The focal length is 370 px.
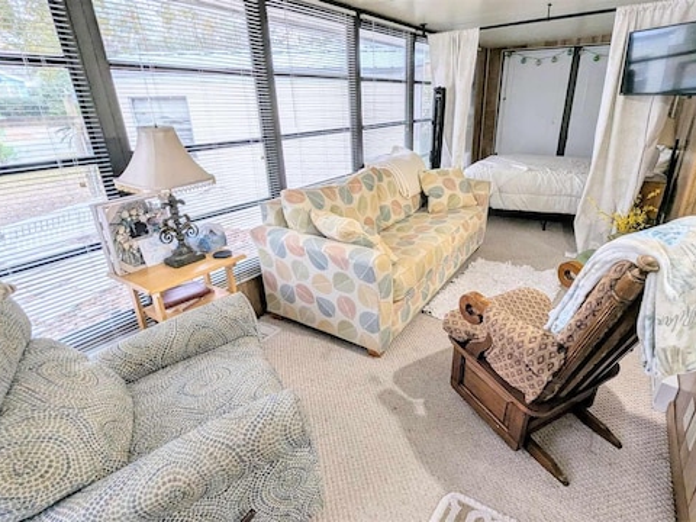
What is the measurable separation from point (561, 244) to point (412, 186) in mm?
1672

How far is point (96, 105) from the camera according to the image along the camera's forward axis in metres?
1.84

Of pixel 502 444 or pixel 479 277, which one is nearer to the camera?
pixel 502 444

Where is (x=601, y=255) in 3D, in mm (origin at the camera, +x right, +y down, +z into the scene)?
(714, -14, 988)

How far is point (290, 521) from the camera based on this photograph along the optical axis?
121 centimetres

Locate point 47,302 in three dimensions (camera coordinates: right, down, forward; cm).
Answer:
(-137, 19, 184)

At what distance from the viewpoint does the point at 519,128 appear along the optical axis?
583 cm

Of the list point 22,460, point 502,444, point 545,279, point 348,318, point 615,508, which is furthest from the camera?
point 545,279

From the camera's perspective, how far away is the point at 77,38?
174cm

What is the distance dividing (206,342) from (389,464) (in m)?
0.90

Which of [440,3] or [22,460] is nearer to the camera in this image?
[22,460]

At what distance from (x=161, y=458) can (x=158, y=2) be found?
2.16m

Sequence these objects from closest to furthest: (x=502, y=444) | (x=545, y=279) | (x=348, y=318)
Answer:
1. (x=502, y=444)
2. (x=348, y=318)
3. (x=545, y=279)

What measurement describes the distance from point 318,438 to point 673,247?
4.92 feet

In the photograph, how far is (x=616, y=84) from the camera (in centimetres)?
281

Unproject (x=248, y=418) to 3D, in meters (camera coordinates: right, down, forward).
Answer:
(-0.26, 0.42, 1.02)

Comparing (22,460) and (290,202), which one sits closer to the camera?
(22,460)

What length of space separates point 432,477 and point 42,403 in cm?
129

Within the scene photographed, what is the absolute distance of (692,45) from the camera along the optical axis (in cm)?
207

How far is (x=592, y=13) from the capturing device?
3319 millimetres

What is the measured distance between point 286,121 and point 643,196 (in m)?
2.99

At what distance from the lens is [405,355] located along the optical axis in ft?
7.12

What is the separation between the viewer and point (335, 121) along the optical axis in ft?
10.8
